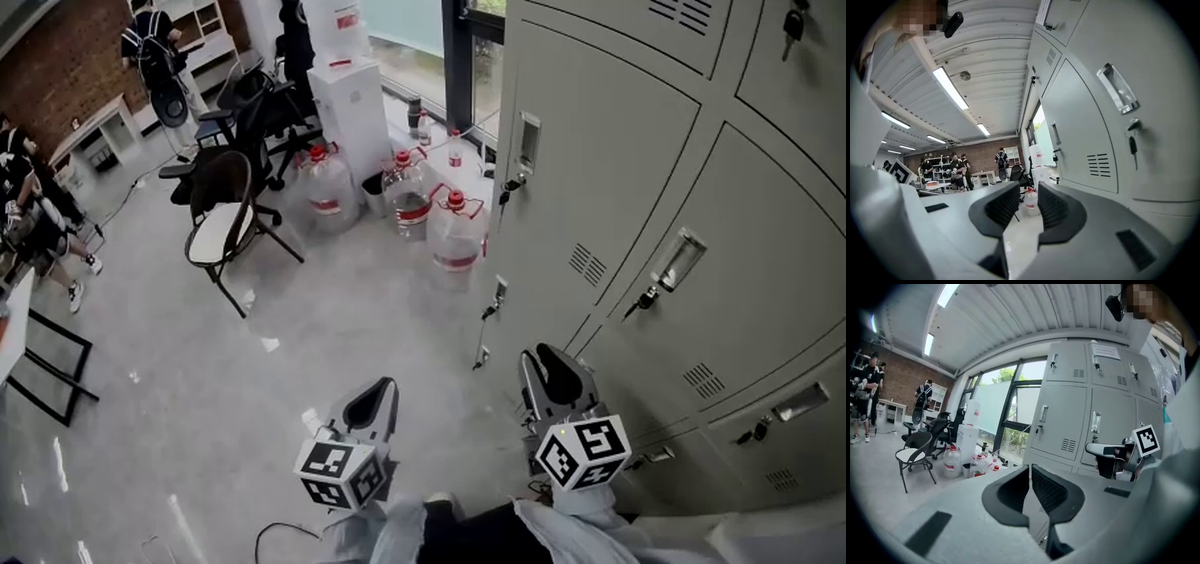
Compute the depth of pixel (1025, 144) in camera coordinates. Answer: about 13.1 feet
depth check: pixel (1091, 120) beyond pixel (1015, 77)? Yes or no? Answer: no
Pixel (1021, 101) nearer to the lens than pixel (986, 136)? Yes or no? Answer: yes
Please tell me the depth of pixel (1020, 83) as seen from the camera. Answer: about 6.2 feet
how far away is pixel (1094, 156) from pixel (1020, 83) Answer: about 7.5 feet
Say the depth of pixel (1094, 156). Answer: about 0.6 feet
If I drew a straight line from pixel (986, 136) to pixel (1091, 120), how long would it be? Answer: about 15.9 feet
